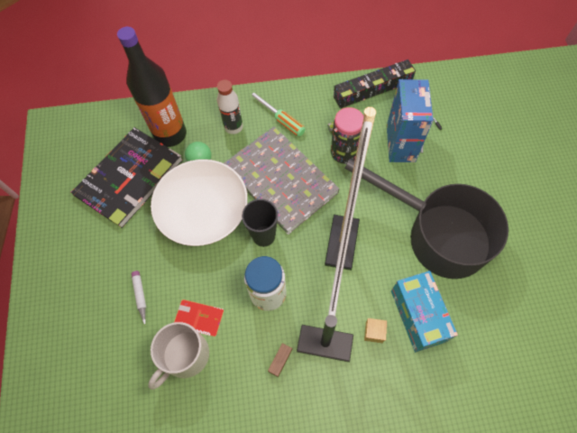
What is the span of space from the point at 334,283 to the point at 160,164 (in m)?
0.500

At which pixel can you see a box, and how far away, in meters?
(372, 83), 1.102 meters

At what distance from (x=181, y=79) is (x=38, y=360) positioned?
138.9 centimetres

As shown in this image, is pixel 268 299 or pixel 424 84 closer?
pixel 268 299

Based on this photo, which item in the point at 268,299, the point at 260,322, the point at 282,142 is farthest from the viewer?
the point at 282,142

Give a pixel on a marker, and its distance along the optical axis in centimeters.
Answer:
(139,293), 93.9 centimeters

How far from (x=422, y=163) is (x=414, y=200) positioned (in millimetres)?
179

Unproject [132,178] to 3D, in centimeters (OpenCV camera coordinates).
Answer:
(-33.3, -8.2, 104.3)

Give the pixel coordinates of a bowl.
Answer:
(198, 202)

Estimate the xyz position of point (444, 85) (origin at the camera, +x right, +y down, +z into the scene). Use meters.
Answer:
(0.380, -0.320, 1.150)

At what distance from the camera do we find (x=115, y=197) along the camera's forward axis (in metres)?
1.025

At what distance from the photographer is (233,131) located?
3.594 feet

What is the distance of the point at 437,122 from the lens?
109.5 cm

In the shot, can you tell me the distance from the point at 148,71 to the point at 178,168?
0.204 meters

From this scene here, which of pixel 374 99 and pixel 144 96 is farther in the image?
pixel 374 99

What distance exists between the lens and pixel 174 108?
1010 mm

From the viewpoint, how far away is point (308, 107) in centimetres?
113.1

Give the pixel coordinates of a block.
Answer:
(375,330)

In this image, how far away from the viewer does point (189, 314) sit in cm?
93.5

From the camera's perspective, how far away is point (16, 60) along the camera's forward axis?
2.076 metres

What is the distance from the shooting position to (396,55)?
2047 millimetres
